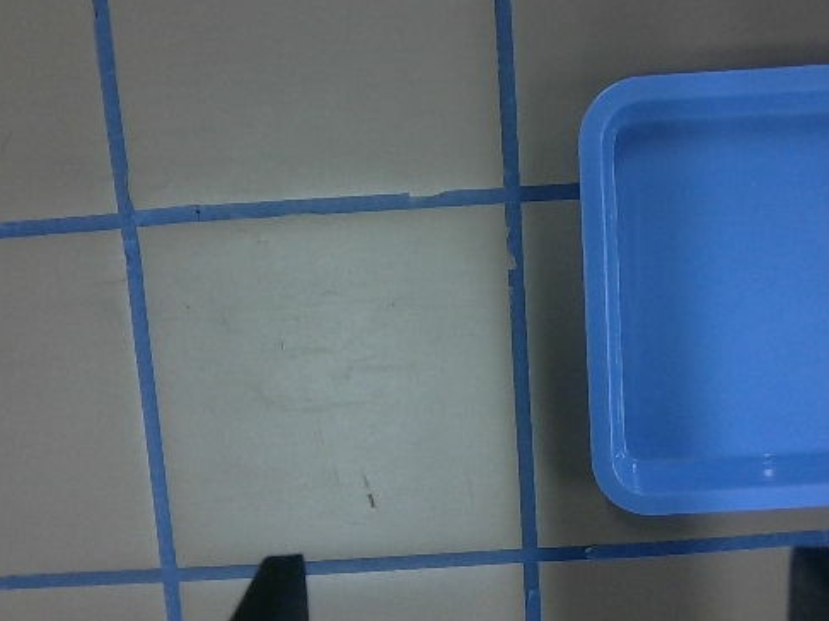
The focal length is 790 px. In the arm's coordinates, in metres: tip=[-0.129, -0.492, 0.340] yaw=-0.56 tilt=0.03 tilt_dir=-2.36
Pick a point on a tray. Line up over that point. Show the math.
Tray: pixel (819, 299)
Where the gripper would land: (504, 300)
Gap right in the image ~ 0.199 m
Gap up in the image ~ -0.001 m
Image right, in the arm's axes = (cos(yaw), sin(yaw)) = (cos(-0.56), sin(-0.56)) = (0.847, -0.531)
Image up, in the arm's axes = (-sin(yaw), cos(yaw)) = (0.531, 0.847)
Move = gap right * image right + gap up * image up = 0.199 * (0.847, -0.531) + (-0.001) * (0.531, 0.847) = (0.168, -0.107) m
Target = tip + move = (-0.129, -0.492) + (0.168, -0.107) = (0.039, -0.599) m
Distance to move = sqrt(0.168**2 + (-0.107)**2) = 0.199 m
Lined up before moving (within 0.02 m)? 0.199 >= 0.02, so no
